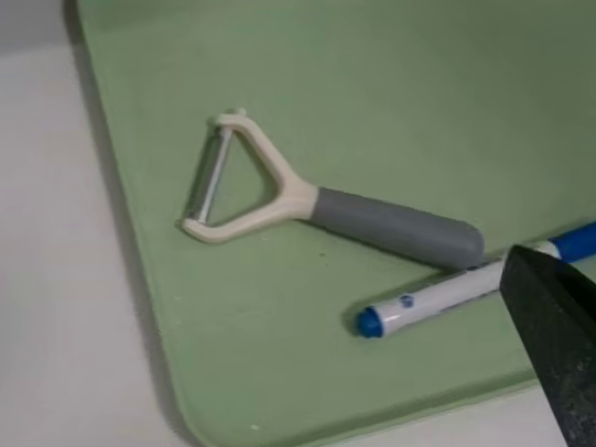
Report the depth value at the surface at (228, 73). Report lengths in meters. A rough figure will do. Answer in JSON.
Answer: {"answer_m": 0.37}
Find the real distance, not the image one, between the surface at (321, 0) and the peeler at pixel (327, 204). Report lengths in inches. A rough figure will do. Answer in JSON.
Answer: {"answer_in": 5}
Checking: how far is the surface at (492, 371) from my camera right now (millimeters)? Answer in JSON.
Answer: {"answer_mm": 361}
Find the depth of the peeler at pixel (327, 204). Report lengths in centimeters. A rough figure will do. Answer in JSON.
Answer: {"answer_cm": 35}
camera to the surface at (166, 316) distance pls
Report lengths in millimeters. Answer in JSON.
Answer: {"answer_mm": 327}
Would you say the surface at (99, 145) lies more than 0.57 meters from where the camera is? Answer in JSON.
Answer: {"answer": false}
